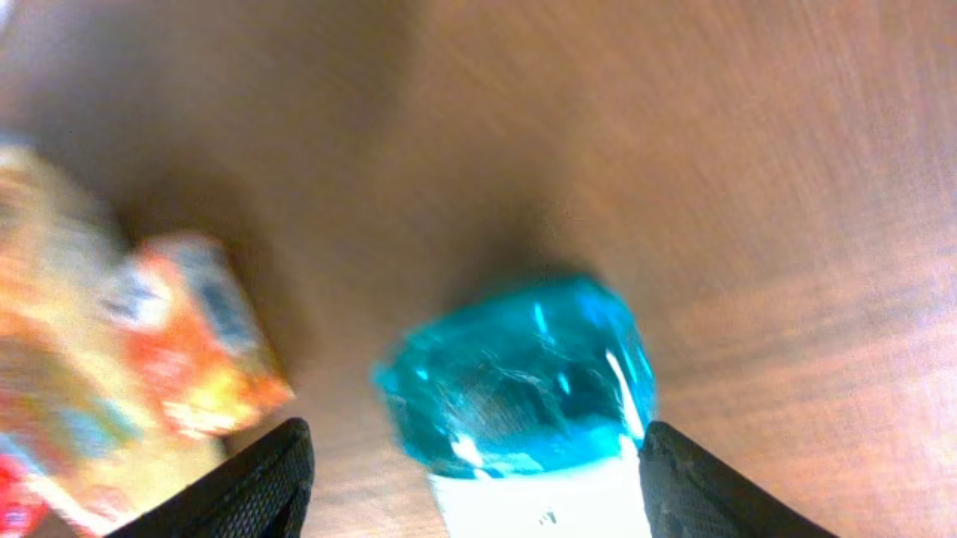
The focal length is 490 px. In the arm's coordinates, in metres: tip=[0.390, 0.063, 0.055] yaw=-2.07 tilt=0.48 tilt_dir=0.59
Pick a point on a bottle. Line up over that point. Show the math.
Bottle: at (516, 383)
Going straight down, the gripper lands at: (555, 347)
Gap right in the picture: about -0.012 m
Gap up in the picture: about -0.014 m
Picture right, in the arm's axes = (cos(yaw), sin(yaw)) = (cos(-2.07), sin(-2.07)) = (-0.479, -0.878)
Picture up, in the arm's axes = (-sin(yaw), cos(yaw)) = (0.878, -0.479)
Move = gap right * picture right + gap up * picture up = -0.012 * (-0.479, -0.878) + (-0.014) * (0.878, -0.479) = (-0.007, 0.017) m
Goal = tip + move = (0.390, 0.063) + (-0.007, 0.017) = (0.383, 0.080) m
Distance to move = sqrt((-0.007)^2 + 0.017^2) = 0.018 m
Lined up before the move (within 0.02 m)? 0.018 < 0.02, so yes
